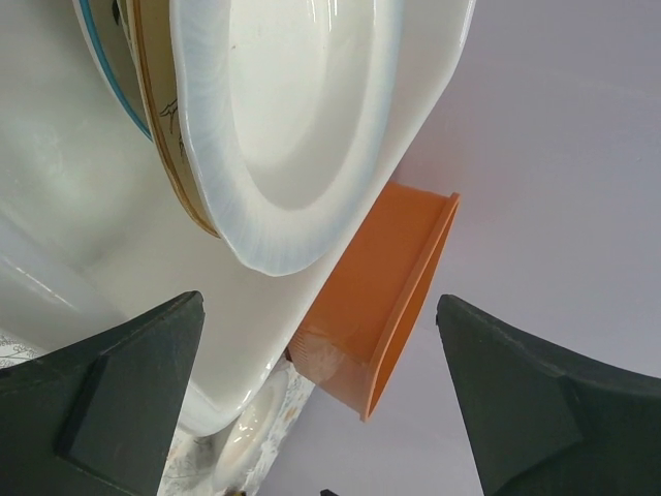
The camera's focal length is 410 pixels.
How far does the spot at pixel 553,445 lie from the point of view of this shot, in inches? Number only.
2.9
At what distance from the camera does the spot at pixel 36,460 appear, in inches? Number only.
2.6
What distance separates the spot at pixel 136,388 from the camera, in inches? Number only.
3.9
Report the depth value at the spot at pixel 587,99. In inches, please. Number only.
16.2
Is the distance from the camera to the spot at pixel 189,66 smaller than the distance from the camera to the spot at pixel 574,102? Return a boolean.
True
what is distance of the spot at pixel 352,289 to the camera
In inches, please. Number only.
17.9
